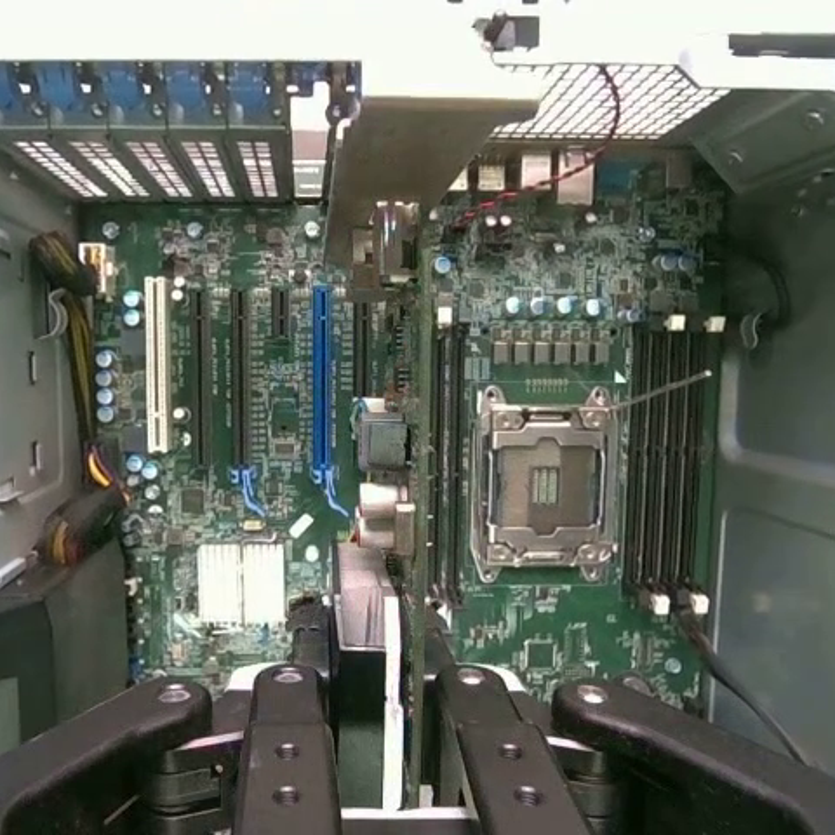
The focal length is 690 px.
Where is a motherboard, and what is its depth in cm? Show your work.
Pixel: (538, 378)
Edge pixels: (100, 431), (712, 431)
Size in the image = 712 - 100 = 612 px
Actual size: about 31.8 cm
Depth = focal length * actual size / size in the image = 690 * 31.8 / 612 = 35.9 cm
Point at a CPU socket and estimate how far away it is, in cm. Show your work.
Pixel: (545, 460)
Edge pixels: (542, 565), (545, 405)
Size in the image = sqrt((545 - 542)^2 + (565 - 405)^2) = 160 px
Actual size: about 8.4 cm
Depth = focal length * actual size / size in the image = 690 * 8.4 / 160 = 36.2 cm
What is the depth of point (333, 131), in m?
0.243
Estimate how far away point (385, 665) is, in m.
0.116
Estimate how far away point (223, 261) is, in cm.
34.5
